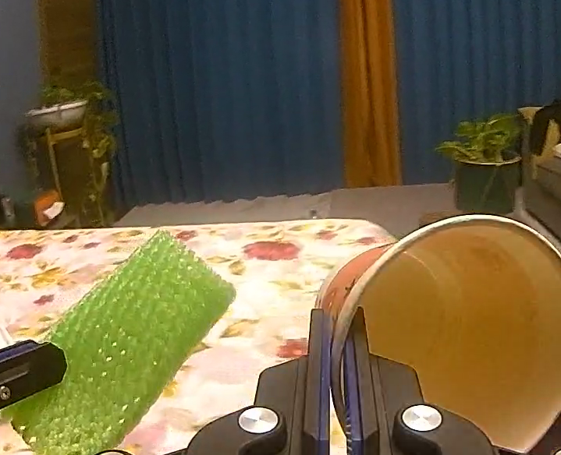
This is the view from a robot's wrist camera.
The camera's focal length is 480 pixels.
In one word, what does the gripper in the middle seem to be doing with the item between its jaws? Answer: Gripping
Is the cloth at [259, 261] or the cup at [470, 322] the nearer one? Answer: the cup
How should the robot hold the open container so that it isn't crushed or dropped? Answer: Grip its rim gently but firmly
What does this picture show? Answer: A gripper holds the rim of a tipped cup-like container over a table with a floral cover, while another gripper at the left holds a bumpy green object, with blue curtains and potted plants behind.
